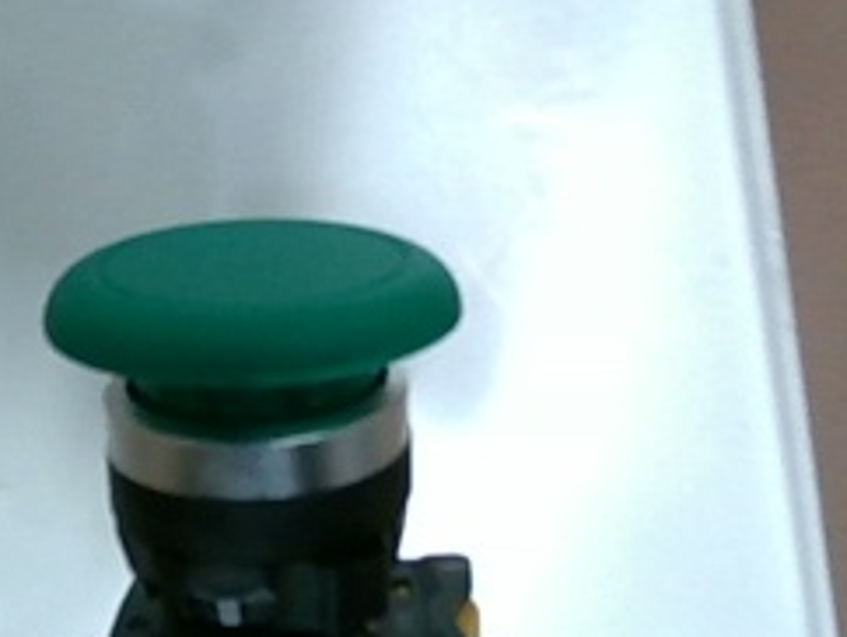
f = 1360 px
Input: What's the camera's distance to the green-capped button at pixel column 246, row 320 (inches)? Roughly is fine.
Output: 5
